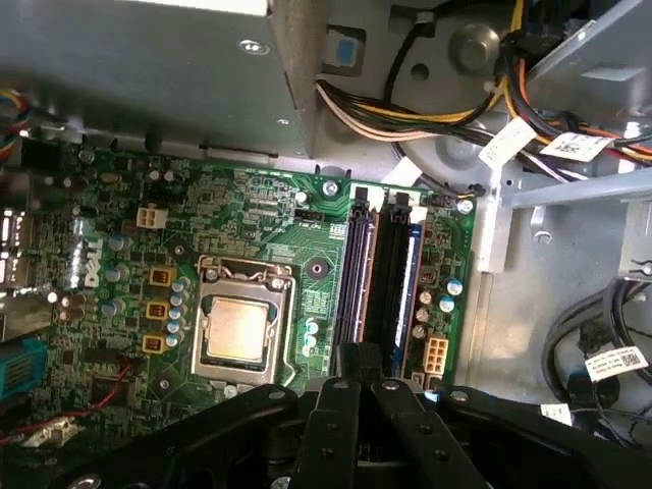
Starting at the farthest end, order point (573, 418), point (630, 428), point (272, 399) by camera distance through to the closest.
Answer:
point (630, 428) > point (573, 418) > point (272, 399)

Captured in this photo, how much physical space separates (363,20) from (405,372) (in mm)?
192

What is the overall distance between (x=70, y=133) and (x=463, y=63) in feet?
0.728

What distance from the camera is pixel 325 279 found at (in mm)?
217

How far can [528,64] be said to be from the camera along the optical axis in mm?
169

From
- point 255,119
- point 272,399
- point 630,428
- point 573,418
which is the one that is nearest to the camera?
point 272,399

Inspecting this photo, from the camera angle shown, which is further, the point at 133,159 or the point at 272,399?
the point at 133,159

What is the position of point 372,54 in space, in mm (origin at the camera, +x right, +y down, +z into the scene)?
(25, -107, 220)

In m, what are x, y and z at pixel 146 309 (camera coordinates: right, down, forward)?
(-0.098, 0.033, 0.218)

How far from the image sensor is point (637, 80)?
15.9 cm

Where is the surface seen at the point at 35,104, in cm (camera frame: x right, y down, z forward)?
(-12.4, -6.2, 17.0)

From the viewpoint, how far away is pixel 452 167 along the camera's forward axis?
0.224 m

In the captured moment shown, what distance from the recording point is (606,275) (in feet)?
0.767

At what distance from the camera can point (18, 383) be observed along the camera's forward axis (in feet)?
0.673

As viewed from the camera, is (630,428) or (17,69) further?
(630,428)

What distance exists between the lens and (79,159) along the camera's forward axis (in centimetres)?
21.5

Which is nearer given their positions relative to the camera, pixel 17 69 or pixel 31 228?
pixel 17 69

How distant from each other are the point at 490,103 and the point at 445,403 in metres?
0.153

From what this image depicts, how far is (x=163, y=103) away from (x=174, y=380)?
14.9cm

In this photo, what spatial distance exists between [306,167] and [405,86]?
0.071 meters

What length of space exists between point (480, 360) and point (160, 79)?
0.216 meters

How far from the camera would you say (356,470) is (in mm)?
83

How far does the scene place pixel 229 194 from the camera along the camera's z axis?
216 mm
